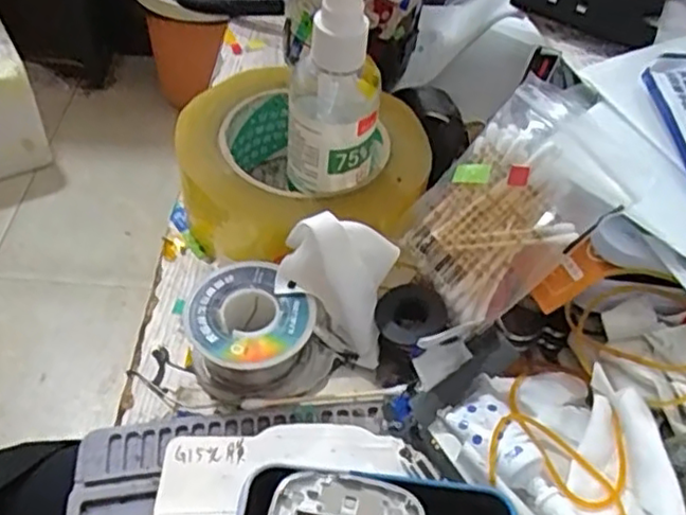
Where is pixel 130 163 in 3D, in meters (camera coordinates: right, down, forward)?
(-0.432, -0.191, 1.403)

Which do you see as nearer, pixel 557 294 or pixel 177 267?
pixel 557 294

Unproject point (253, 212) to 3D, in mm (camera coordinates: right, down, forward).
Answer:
(-41, -21, 317)

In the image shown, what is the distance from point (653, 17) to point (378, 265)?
0.791 ft

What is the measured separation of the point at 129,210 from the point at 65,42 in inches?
17.47

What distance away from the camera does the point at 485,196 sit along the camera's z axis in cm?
29.3

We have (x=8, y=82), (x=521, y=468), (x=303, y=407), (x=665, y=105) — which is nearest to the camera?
(x=521, y=468)

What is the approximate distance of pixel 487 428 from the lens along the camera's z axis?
270 millimetres

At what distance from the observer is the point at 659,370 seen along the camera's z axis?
0.29 meters

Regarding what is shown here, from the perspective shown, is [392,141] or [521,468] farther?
[392,141]

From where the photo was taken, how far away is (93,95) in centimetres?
160.8

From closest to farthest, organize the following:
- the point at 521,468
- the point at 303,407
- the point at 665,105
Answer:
1. the point at 521,468
2. the point at 303,407
3. the point at 665,105

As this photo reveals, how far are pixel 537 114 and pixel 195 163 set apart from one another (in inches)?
6.16

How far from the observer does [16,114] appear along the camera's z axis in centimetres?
131.2

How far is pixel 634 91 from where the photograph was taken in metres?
0.33

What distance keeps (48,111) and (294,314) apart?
1.48 metres

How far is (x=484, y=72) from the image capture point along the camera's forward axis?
0.41m

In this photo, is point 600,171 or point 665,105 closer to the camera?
point 600,171

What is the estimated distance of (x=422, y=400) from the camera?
0.28m

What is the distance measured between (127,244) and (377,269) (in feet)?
3.69

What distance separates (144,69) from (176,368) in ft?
4.78

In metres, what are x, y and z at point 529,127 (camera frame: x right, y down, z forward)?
(0.079, -0.055, 0.291)

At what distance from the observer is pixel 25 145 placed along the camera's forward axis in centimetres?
133.9
